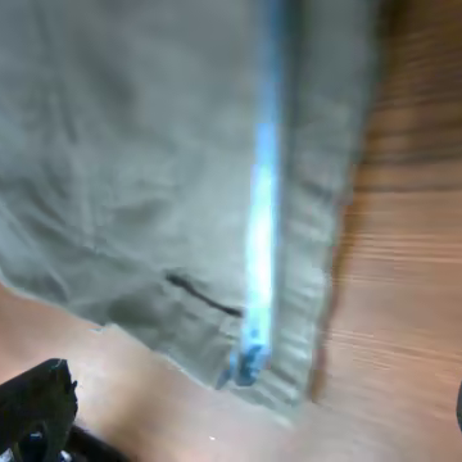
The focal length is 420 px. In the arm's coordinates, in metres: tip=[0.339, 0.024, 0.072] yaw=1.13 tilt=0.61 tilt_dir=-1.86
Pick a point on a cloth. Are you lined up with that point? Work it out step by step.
Cloth: at (89, 95)
Where the gripper would land if lowered vertically: (397, 230)
Gap right in the picture: about -0.172 m
Gap up in the picture: about 0.029 m
Picture right, in the arm's axes = (cos(yaw), sin(yaw)) = (cos(1.13), sin(1.13)) = (0.427, 0.904)
Picture up, in the arm's axes = (-sin(yaw), cos(yaw)) = (-0.904, 0.427)
Move = gap right * picture right + gap up * picture up = -0.172 * (0.427, 0.904) + 0.029 * (-0.904, 0.427) = (-0.100, -0.143) m
New position = tip + move = (0.339, 0.024) + (-0.100, -0.143) = (0.239, -0.119) m
Distance to move = sqrt((-0.100)^2 + (-0.143)^2) = 0.174 m
Lined up (within 0.02 m)? 0.174 >= 0.02, so no
